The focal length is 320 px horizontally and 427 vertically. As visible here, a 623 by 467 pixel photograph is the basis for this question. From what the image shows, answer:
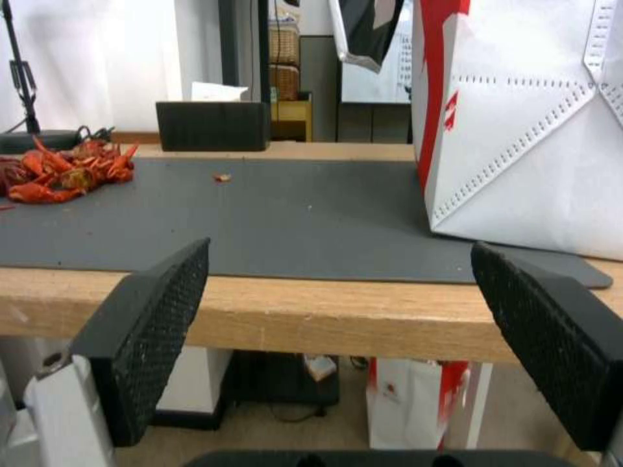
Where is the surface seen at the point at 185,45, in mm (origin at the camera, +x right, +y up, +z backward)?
(-337, 382, -833)

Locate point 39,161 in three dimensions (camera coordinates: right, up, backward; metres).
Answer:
(-0.364, 0.075, -0.417)

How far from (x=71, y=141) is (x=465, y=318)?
33.54 inches

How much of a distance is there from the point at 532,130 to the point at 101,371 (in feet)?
0.950

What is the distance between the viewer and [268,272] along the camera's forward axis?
227 millimetres

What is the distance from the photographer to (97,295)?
0.203 metres

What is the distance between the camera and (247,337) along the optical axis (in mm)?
197

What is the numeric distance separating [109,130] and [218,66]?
1.319 ft

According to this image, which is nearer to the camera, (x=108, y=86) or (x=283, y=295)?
(x=283, y=295)

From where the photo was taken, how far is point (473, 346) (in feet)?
0.615

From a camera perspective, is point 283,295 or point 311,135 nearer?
point 283,295

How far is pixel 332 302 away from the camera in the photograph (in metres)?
0.199

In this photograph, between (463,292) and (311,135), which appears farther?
(311,135)

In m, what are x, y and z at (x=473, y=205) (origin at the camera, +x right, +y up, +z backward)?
(0.136, 0.019, -0.263)

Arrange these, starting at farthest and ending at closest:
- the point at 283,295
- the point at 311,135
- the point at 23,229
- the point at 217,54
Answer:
1. the point at 311,135
2. the point at 217,54
3. the point at 23,229
4. the point at 283,295

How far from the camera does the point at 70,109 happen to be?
2.795ft

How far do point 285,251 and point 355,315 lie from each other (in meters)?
0.085

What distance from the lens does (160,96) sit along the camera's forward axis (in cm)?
81.2

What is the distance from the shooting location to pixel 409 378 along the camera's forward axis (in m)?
0.926

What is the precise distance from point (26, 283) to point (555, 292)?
29.5 centimetres

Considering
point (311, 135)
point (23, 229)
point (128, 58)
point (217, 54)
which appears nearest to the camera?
point (23, 229)

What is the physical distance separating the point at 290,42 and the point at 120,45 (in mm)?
1777

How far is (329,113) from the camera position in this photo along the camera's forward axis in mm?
2627
